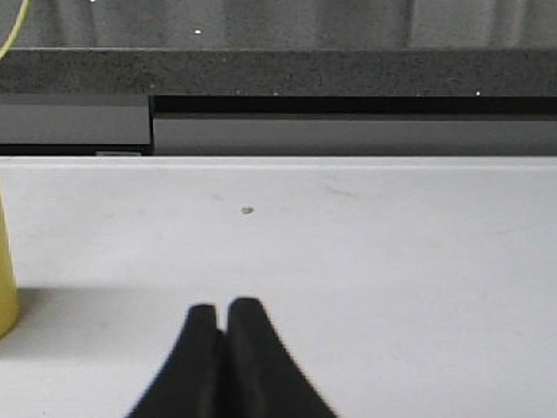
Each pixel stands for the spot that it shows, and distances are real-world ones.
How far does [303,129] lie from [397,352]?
0.255 m

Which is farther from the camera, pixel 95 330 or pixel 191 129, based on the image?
pixel 191 129

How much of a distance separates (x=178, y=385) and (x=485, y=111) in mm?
562

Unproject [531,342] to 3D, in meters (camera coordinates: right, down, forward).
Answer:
(0.136, 0.071, 0.404)

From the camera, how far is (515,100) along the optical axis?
1.974ft

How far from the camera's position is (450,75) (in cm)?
56.1

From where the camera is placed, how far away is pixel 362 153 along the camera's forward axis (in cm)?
61.2

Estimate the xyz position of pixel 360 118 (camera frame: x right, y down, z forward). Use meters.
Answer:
(0.068, -0.076, 0.598)

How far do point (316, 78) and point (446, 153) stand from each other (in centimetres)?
13.6

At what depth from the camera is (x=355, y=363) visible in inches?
15.11

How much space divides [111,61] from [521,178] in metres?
0.335

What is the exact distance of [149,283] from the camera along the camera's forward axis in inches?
17.33

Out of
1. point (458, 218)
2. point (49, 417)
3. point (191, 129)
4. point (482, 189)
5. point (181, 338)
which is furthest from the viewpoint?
point (191, 129)

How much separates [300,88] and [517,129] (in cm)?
18.6

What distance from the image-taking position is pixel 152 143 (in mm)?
603

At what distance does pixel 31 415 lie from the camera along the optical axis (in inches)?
13.48

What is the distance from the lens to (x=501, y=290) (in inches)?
17.49

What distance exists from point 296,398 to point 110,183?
48.7cm

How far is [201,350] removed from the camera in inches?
3.75

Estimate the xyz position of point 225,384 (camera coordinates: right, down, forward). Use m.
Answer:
(-0.007, 0.022, 0.091)

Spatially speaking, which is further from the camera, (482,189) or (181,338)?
(482,189)

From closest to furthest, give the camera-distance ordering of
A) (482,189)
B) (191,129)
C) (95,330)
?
(95,330)
(482,189)
(191,129)

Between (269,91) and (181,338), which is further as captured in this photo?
(269,91)
